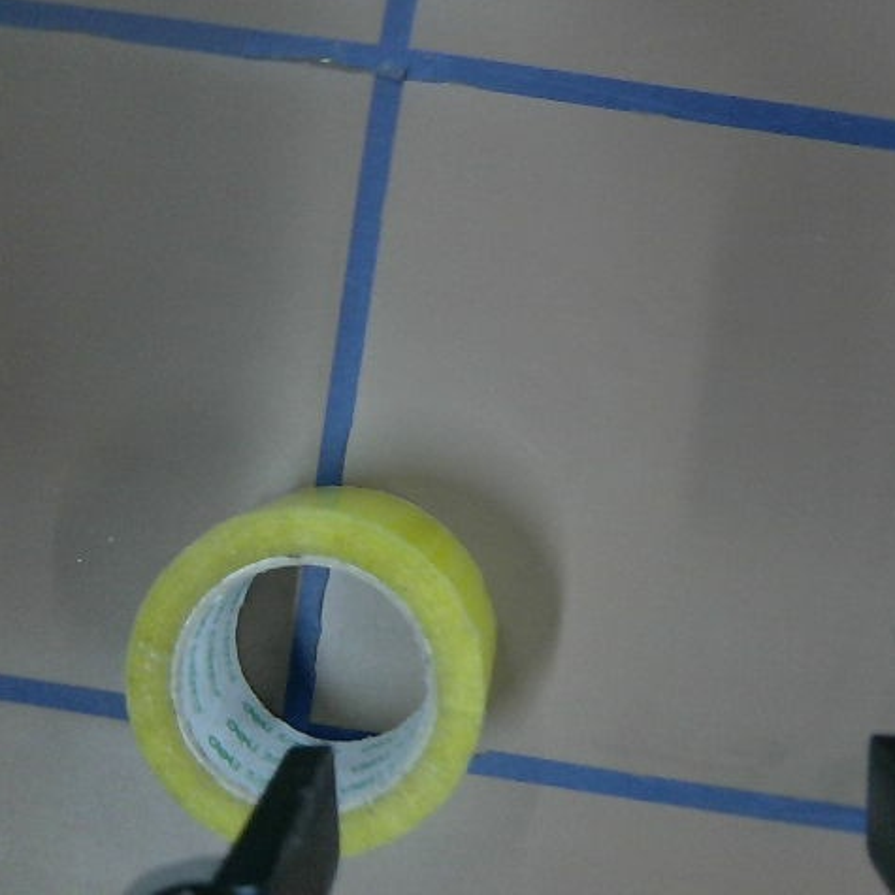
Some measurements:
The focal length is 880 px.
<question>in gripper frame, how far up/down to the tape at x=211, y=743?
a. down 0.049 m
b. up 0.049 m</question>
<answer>a</answer>
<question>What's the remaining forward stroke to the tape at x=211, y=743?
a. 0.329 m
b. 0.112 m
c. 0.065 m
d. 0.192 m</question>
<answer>b</answer>
